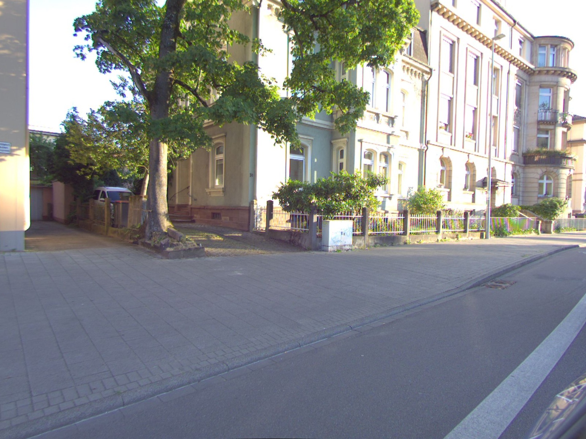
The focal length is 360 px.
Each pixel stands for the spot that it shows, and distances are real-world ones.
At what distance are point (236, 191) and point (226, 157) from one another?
1608 mm

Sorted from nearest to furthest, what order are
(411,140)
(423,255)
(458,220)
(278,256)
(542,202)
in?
(278,256), (423,255), (458,220), (411,140), (542,202)

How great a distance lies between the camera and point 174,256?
28.1 ft

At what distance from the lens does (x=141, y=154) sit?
12.0m

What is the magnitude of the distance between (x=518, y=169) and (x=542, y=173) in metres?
2.55

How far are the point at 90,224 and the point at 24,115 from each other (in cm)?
810

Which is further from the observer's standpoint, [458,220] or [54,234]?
[458,220]

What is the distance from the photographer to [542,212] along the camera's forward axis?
91.3ft

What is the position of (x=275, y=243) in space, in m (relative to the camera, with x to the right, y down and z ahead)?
(-0.56, 0.75, 11.93)

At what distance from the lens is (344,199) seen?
466 inches

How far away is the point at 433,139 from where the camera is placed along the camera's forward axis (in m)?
22.5

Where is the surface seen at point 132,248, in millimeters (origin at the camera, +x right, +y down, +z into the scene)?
(-4223, 750, 9395)

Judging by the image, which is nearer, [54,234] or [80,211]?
[54,234]

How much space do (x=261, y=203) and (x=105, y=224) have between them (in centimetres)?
598

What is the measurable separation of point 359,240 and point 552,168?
28.4 meters

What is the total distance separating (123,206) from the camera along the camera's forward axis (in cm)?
1297

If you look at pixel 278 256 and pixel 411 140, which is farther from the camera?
pixel 411 140

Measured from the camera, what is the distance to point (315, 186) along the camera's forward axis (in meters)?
11.8

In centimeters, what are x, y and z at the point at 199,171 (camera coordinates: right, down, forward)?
(-463, -230, 1769)

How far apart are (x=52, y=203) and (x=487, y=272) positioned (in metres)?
26.6

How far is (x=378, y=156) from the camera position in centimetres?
1738

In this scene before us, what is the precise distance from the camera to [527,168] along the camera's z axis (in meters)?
32.8

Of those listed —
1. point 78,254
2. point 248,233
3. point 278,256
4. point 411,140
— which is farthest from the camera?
point 411,140
